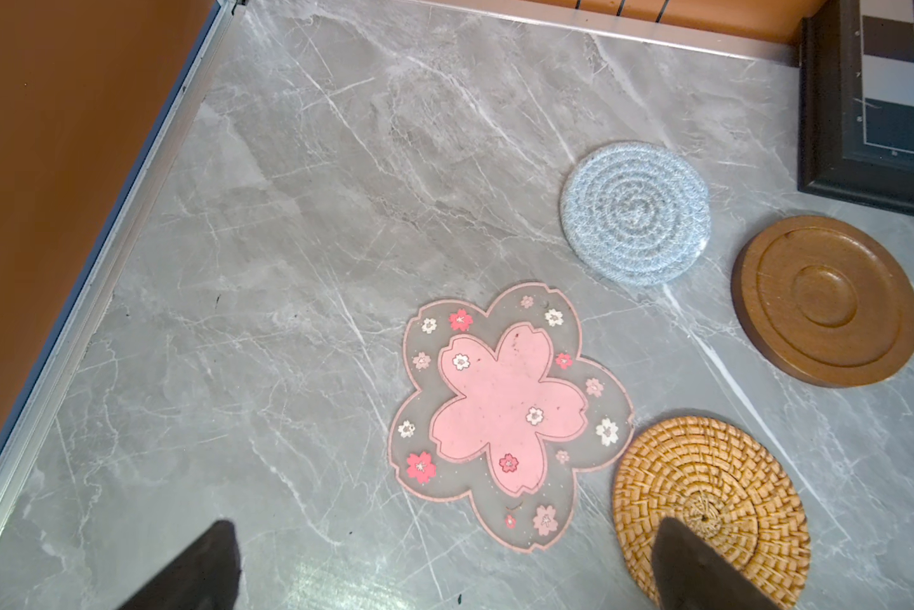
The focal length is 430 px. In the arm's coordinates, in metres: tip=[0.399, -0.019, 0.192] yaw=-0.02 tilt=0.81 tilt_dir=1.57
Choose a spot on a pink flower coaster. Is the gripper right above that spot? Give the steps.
Pink flower coaster: at (518, 415)
Spot straight below the gripper: (447, 496)
Gap right in the picture ~ 0.046 m
Gap up in the picture ~ 0.044 m
Picture right, in the arm's axes = (cos(yaw), sin(yaw)) = (cos(-0.02), sin(-0.02)) = (1.000, -0.020)
Picture up, in the arm's axes = (-sin(yaw), cos(yaw)) = (0.020, 1.000)
Move = gap right * picture right + gap up * picture up = 0.046 * (1.000, -0.020) + 0.044 * (0.020, 1.000) = (0.047, 0.043) m
New position = tip + move = (0.399, -0.019) + (0.047, 0.043) = (0.446, 0.024) m
Length of the move = sqrt(0.047**2 + 0.043**2) = 0.064 m
Lined up (within 0.02 m)? 0.064 >= 0.02, so no
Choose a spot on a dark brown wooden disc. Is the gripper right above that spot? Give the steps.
Dark brown wooden disc: at (823, 293)
Spot straight below the gripper: (447, 496)
Gap right in the picture ~ 0.253 m
Gap up in the picture ~ 0.115 m
Picture right, in the arm's axes = (cos(yaw), sin(yaw)) = (cos(-0.02), sin(-0.02)) = (1.000, -0.020)
Picture up, in the arm's axes = (-sin(yaw), cos(yaw)) = (0.020, 1.000)
Move = gap right * picture right + gap up * picture up = 0.253 * (1.000, -0.020) + 0.115 * (0.020, 1.000) = (0.255, 0.110) m
New position = tip + move = (0.399, -0.019) + (0.255, 0.110) = (0.654, 0.091) m
Length of the move = sqrt(0.255**2 + 0.110**2) = 0.278 m
Lined up (within 0.02 m)? 0.278 >= 0.02, so no
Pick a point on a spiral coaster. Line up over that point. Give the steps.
Spiral coaster: at (636, 214)
Spot straight below the gripper: (447, 496)
Gap right in the picture ~ 0.138 m
Gap up in the picture ~ 0.174 m
Picture right, in the arm's axes = (cos(yaw), sin(yaw)) = (cos(-0.02), sin(-0.02)) = (1.000, -0.020)
Picture up, in the arm's axes = (-sin(yaw), cos(yaw)) = (0.020, 1.000)
Move = gap right * picture right + gap up * picture up = 0.138 * (1.000, -0.020) + 0.174 * (0.020, 1.000) = (0.141, 0.171) m
New position = tip + move = (0.399, -0.019) + (0.141, 0.171) = (0.540, 0.152) m
Length of the move = sqrt(0.141**2 + 0.171**2) = 0.222 m
Lined up before moving (within 0.02 m)? 0.222 >= 0.02, so no
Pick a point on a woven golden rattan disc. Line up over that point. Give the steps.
Woven golden rattan disc: at (696, 473)
Spot straight below the gripper: (447, 496)
Gap right in the picture ~ 0.150 m
Gap up in the picture ~ 0.011 m
Picture right, in the arm's axes = (cos(yaw), sin(yaw)) = (cos(-0.02), sin(-0.02)) = (1.000, -0.020)
Picture up, in the arm's axes = (-sin(yaw), cos(yaw)) = (0.020, 1.000)
Move = gap right * picture right + gap up * picture up = 0.150 * (1.000, -0.020) + 0.011 * (0.020, 1.000) = (0.150, 0.008) m
New position = tip + move = (0.399, -0.019) + (0.150, 0.008) = (0.549, -0.011) m
Length of the move = sqrt(0.150**2 + 0.008**2) = 0.150 m
Lined up before moving (within 0.02 m)? 0.150 >= 0.02, so no
